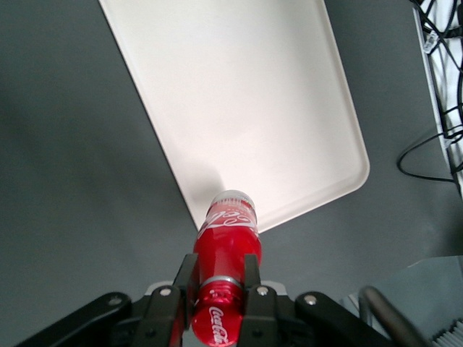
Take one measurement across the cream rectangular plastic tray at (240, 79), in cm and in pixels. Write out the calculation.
True size ~ 25.8 cm
Edge pixels: (154, 127), (336, 49)
Size in pixels = sqrt((336 - 154)**2 + (127 - 49)**2) = 198 px
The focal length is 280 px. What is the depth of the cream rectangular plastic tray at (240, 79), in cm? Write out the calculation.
Depth = focal length * true size / size in pixels = 280 * 25.8 / 198 = 36.5 cm
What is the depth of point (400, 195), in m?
0.419
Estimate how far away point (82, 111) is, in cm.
32.3
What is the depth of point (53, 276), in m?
0.345
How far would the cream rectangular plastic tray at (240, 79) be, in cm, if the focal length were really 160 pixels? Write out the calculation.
Depth = focal length * true size / size in pixels = 160 * 25.8 / 198 = 20.8 cm
